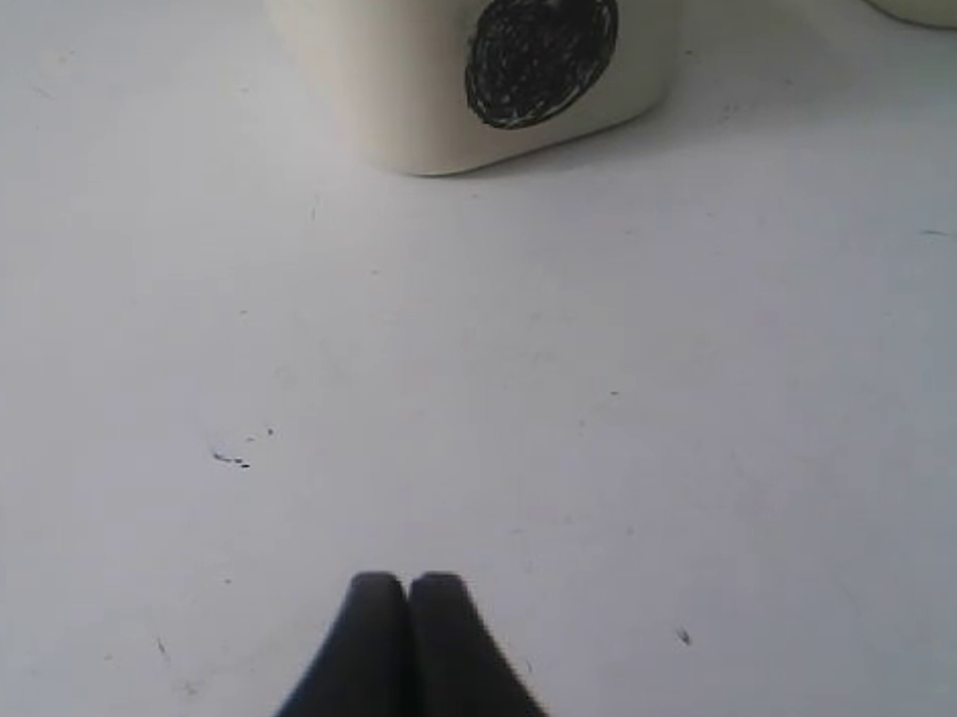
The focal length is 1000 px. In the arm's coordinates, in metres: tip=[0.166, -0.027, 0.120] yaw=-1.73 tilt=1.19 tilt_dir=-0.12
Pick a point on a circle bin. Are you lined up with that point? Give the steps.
Circle bin: at (358, 57)
Where the gripper would land if lowered vertically: below the image
Error right in the image ≈ -0.020 m
Error up in the image ≈ 0.297 m
Image right, in the arm's axes = (cos(yaw), sin(yaw)) = (cos(-1.73), sin(-1.73)) = (-0.159, -0.987)
Image up, in the arm's axes = (-sin(yaw), cos(yaw)) = (0.987, -0.159)
Move = error right × image right + error up × image up = -0.020 × (-0.159, -0.987) + 0.297 × (0.987, -0.159) = (0.296, -0.027) m
Target = tip + move = (0.166, -0.027) + (0.296, -0.027) = (0.462, -0.054) m
Distance to move = √(0.296² + (-0.027)²) = 0.297 m
Lined up (within 0.02 m)? 0.297 ≥ 0.02, so no
